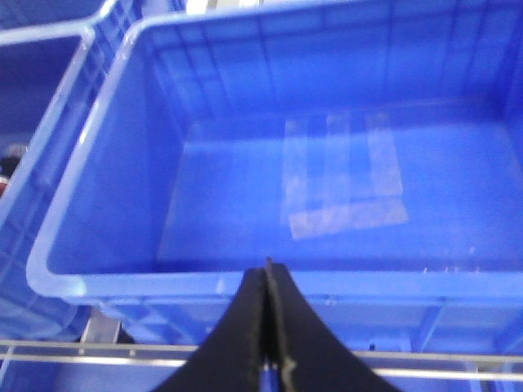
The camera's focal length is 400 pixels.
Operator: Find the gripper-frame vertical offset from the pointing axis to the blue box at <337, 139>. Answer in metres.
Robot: In the gripper frame, the vertical correction needed to align with the blue box at <337, 139> is 0.052 m down.
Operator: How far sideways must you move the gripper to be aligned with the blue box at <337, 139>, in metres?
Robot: The lateral shift required before the jaws line up with the blue box at <337, 139> is 0.093 m right.
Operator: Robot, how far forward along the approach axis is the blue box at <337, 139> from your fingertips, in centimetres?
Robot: The remaining forward travel before the fingers are even with the blue box at <337, 139> is 40.3 cm.
